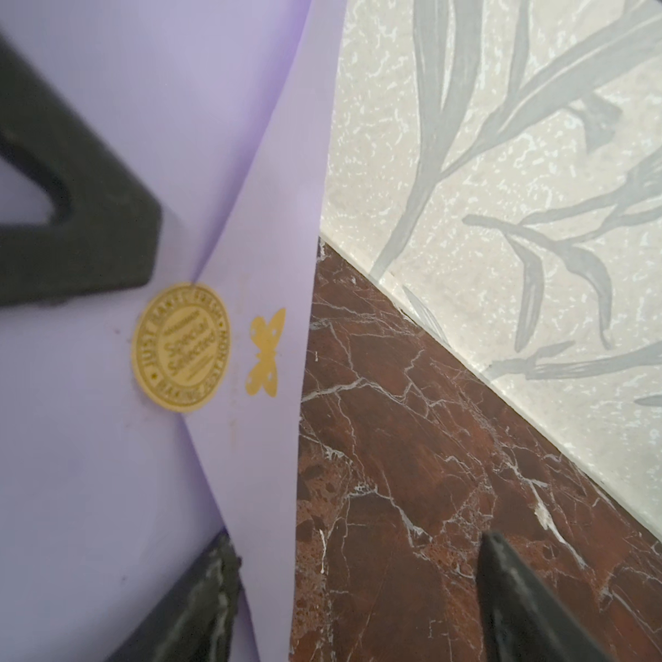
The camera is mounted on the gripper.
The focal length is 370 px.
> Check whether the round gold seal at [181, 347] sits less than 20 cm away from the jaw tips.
yes
